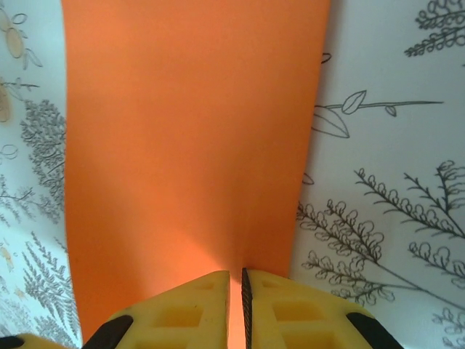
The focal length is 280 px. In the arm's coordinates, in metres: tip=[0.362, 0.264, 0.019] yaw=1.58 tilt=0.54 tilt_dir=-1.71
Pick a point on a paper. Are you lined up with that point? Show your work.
Paper: at (380, 238)
Going straight down, the gripper lands at: (246, 272)
Error right in the image ≈ 0.038 m
Error up in the image ≈ 0.026 m
Image right, in the arm's axes = (cos(yaw), sin(yaw)) = (cos(1.58), sin(1.58)) = (-0.009, 1.000)
Image up, in the arm's axes = (-sin(yaw), cos(yaw)) = (-1.000, -0.009)
Move = error right × image right + error up × image up = 0.038 × (-0.009, 1.000) + 0.026 × (-1.000, -0.009) = (-0.026, 0.038) m
Target = tip + move = (0.362, 0.264) + (-0.026, 0.038) = (0.336, 0.302) m
Distance to move = √((-0.026)² + 0.038²) = 0.046 m
Lined up (within 0.02 m)? 0.046 ≥ 0.02, so no
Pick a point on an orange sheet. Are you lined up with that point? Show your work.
Orange sheet: at (191, 94)
Going straight down, the gripper lands at: (246, 272)
Error right in the image ≈ -0.018 m
Error up in the image ≈ 0.059 m
Image right, in the arm's axes = (cos(yaw), sin(yaw)) = (cos(1.58), sin(1.58)) = (-0.009, 1.000)
Image up, in the arm's axes = (-sin(yaw), cos(yaw)) = (-1.000, -0.009)
Move = error right × image right + error up × image up = -0.018 × (-0.009, 1.000) + 0.059 × (-1.000, -0.009) = (-0.059, -0.019) m
Target = tip + move = (0.362, 0.264) + (-0.059, -0.019) = (0.303, 0.245) m
Distance to move = √((-0.059)² + (-0.019)²) = 0.062 m
Lined up (within 0.02 m)? 0.062 ≥ 0.02, so no
